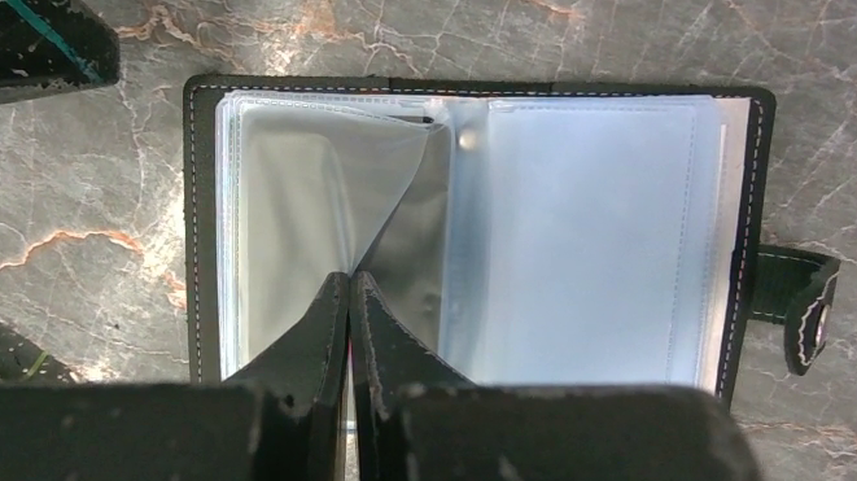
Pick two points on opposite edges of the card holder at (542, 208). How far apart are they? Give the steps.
Real size ≈ 15.9 cm
Edges: (187, 228), (757, 244)
Size in the image = √((757 - 187)² + (244 - 228)²) = 570 px
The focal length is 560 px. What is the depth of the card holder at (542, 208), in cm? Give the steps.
Depth = focal length × real size / size in the image = 560 × 15.9 / 570 = 15.6 cm
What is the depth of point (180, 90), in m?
0.161
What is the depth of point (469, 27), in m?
0.151
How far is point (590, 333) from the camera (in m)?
0.155
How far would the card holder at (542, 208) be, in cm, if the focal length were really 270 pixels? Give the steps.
Depth = focal length × real size / size in the image = 270 × 15.9 / 570 = 7.5 cm
